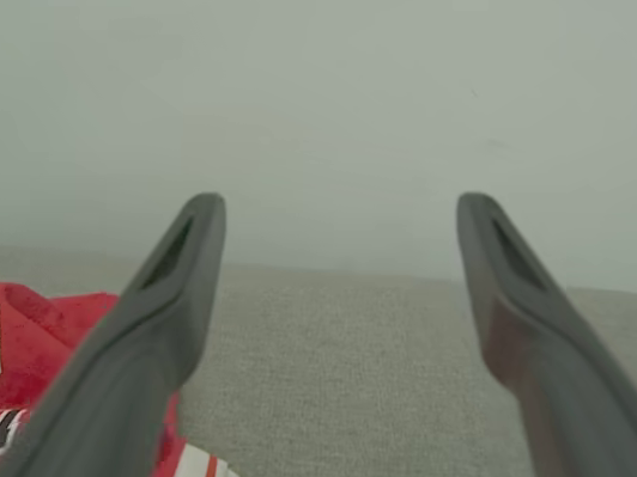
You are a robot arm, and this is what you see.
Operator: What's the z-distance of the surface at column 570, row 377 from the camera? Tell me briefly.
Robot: 7 cm from the camera.
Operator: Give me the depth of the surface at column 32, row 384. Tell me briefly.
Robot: About 27 cm from the camera.
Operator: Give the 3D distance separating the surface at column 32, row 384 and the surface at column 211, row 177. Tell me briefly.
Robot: Best guess: 38 cm.
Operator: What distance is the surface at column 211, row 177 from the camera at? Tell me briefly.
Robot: Close to 62 cm.
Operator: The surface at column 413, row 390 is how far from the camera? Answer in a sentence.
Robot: I'd estimate 34 cm.
